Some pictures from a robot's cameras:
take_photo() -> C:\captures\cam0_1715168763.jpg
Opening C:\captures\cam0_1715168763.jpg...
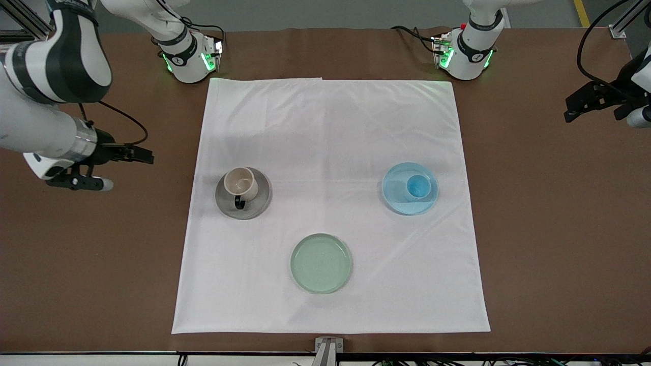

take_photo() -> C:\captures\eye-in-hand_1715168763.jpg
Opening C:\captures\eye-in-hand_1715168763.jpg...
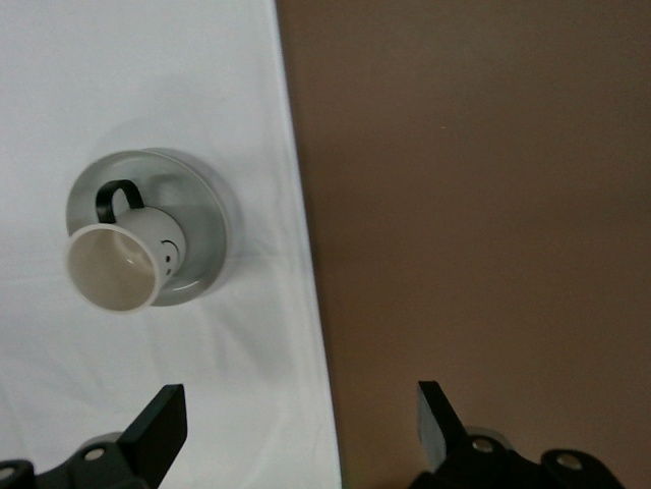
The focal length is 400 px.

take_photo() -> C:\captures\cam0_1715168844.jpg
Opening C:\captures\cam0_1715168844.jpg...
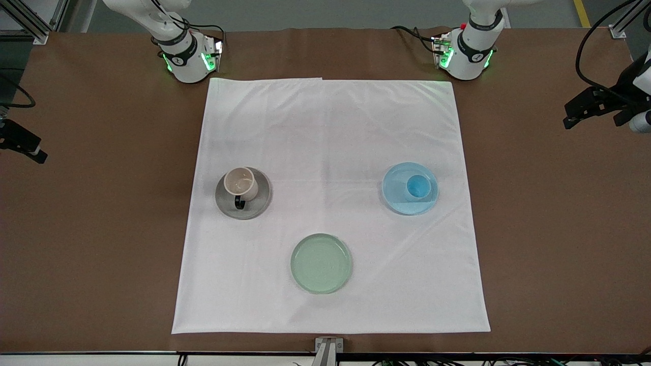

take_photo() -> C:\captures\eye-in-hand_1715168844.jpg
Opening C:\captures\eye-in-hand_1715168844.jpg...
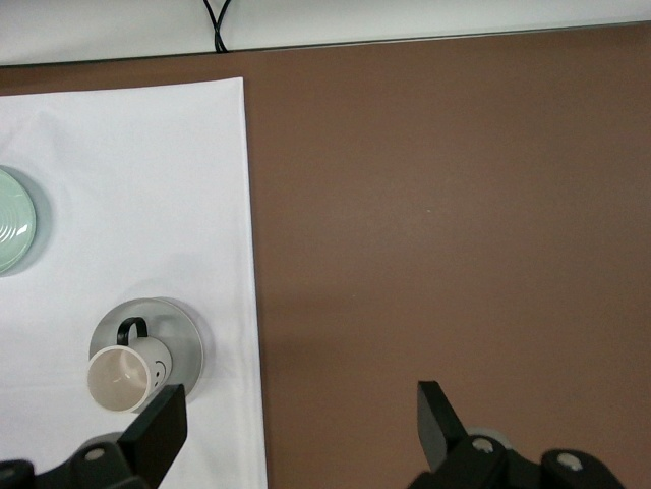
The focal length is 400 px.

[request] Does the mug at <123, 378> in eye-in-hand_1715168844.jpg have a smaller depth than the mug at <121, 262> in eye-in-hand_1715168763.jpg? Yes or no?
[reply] No.
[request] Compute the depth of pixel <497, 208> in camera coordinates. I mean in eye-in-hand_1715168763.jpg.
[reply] 432 mm.
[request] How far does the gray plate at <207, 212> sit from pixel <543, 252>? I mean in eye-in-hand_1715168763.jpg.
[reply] 384 mm.
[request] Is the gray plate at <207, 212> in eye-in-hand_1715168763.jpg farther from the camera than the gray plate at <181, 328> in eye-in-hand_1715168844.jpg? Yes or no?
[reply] No.
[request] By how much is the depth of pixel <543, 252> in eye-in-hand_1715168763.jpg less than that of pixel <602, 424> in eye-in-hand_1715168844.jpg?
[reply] 162 mm.
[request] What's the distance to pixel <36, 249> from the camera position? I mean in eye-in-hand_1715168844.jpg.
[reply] 651 mm.
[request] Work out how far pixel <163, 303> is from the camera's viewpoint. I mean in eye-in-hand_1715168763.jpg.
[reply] 481 mm.
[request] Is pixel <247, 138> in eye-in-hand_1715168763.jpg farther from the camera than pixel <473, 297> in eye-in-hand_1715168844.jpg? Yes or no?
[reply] No.
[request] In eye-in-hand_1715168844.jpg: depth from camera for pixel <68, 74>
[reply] 653 mm.
